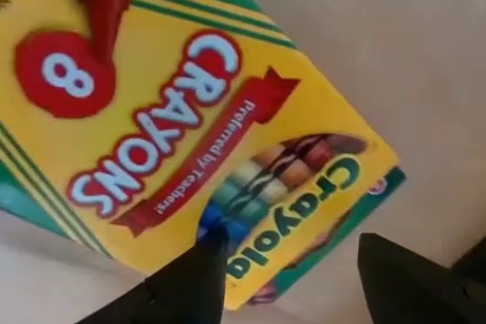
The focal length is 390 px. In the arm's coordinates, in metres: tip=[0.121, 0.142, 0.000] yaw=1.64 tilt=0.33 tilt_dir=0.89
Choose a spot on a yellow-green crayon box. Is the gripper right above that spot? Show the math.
Yellow-green crayon box: pixel (194, 137)
Going straight down, the gripper lands at: (294, 243)
Error right in the picture ≈ -0.026 m
Error up in the picture ≈ 0.036 m
Picture right, in the arm's axes = (cos(yaw), sin(yaw)) = (cos(1.64), sin(1.64)) = (-0.069, 0.998)
Picture up, in the arm's axes = (-sin(yaw), cos(yaw)) = (-0.998, -0.069)
Move = error right × picture right + error up × picture up = -0.026 × (-0.069, 0.998) + 0.036 × (-0.998, -0.069) = (-0.034, -0.028) m
Goal = tip + move = (0.121, 0.142) + (-0.034, -0.028) = (0.087, 0.114) m
Length of the move = √((-0.034)² + (-0.028)²) = 0.044 m
Lined up (within 0.02 m)? 0.044 ≥ 0.02, so no
